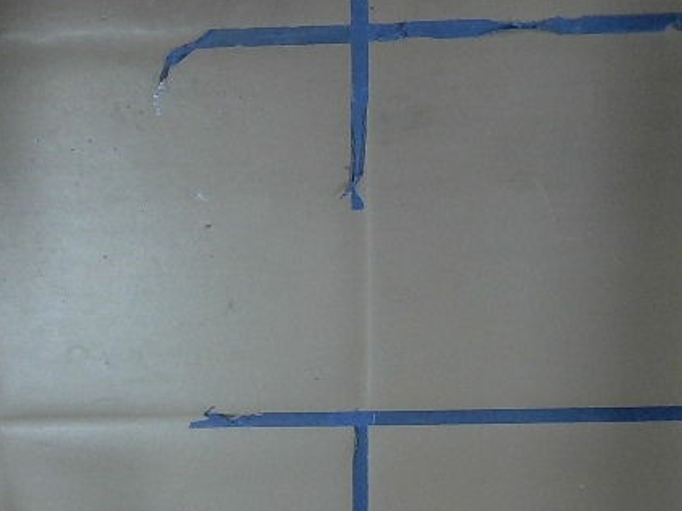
How far does the camera sit from the surface at x=435, y=101? about 44.9 cm
What is the depth value of the surface at x=89, y=416? about 49.1 cm
How far away does the surface at x=131, y=149 sit from the point where this was shot? about 45.2 cm
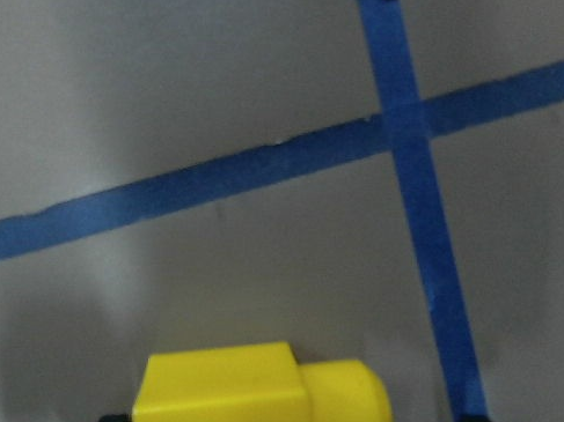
How far does the camera sit from the surface at x=200, y=96? about 13.7 cm
What is the depth value of the surface at x=272, y=150? about 14.0 cm
How far away does the surface at x=505, y=300 sit from the point where this was shot? about 15.2 cm
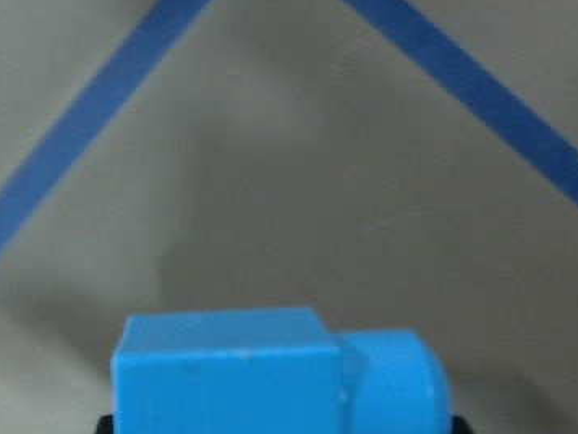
How far does the camera sit from the surface at x=543, y=178? about 18.8 cm
What is the depth value of the surface at x=326, y=86? about 18.4 cm
How far away does the surface at x=484, y=161 sit from the point where this was shot? about 18.7 cm
